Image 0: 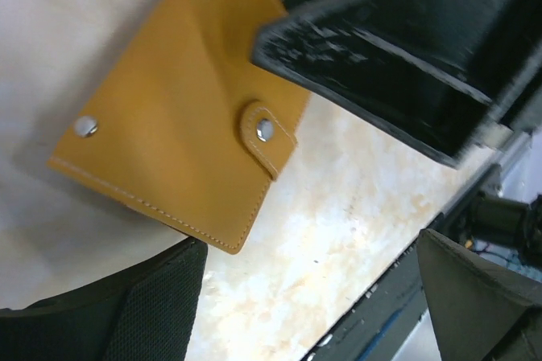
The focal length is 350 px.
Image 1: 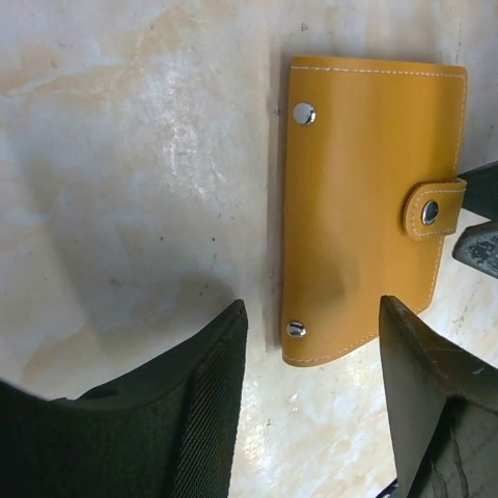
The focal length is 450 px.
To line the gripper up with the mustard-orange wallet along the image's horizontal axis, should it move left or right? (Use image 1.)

right

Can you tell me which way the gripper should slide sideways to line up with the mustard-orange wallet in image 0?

left

